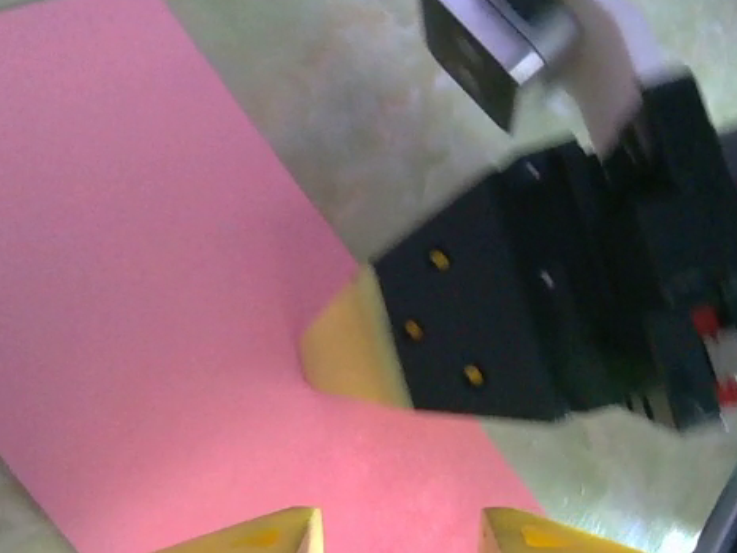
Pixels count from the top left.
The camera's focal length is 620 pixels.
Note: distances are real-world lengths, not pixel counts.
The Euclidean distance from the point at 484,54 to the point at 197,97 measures 9 cm.
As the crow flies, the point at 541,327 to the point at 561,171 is 4 cm.
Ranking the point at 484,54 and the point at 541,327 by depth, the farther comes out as the point at 484,54.
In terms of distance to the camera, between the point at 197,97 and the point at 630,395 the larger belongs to the point at 197,97.
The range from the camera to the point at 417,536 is 20 cm.
